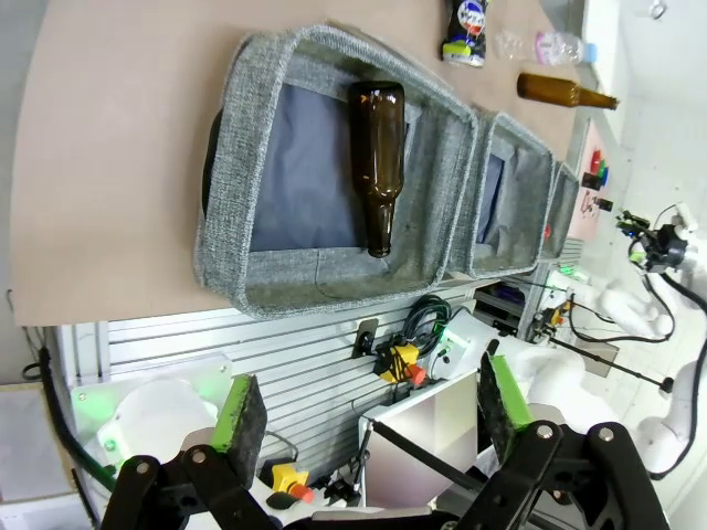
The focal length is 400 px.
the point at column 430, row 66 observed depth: 45.8 cm
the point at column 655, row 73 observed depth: 215.1 cm
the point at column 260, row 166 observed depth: 25.7 cm
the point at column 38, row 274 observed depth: 22.5 cm
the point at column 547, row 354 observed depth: 91.9 cm
